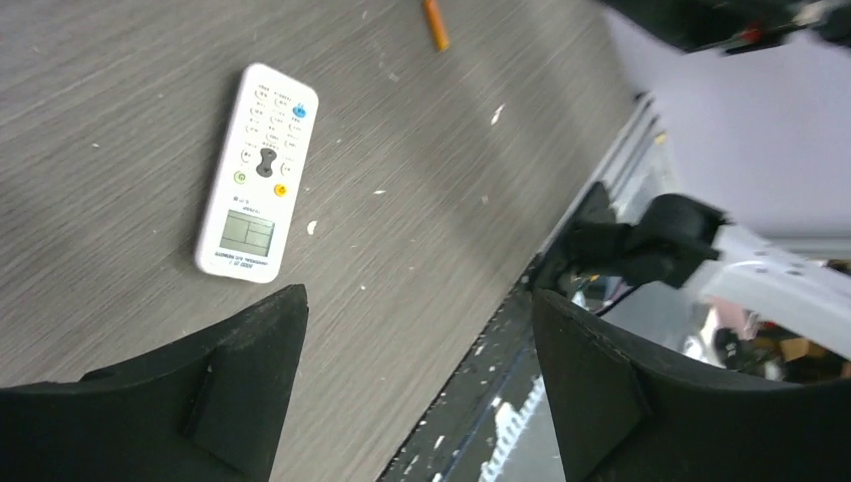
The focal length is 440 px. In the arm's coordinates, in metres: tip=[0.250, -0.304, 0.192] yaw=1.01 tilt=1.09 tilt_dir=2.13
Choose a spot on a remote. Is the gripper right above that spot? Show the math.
Remote: at (264, 151)
Going straight down, the gripper lands at: (249, 281)
Gap right in the image ≈ -0.002 m
Gap up in the image ≈ 0.080 m
Image right, in the arm's axes = (cos(yaw), sin(yaw)) = (cos(1.01), sin(1.01)) = (0.532, 0.847)
Image up, in the arm's axes = (-sin(yaw), cos(yaw)) = (-0.847, 0.532)
Move = gap right * image right + gap up * image up = -0.002 * (0.532, 0.847) + 0.080 * (-0.847, 0.532) = (-0.069, 0.041) m
Target = tip + move = (0.250, -0.304) + (-0.069, 0.041) = (0.181, -0.263) m
Length of the move = sqrt((-0.069)^2 + 0.041^2) = 0.080 m
Lined up (within 0.02 m)? 0.080 >= 0.02, so no
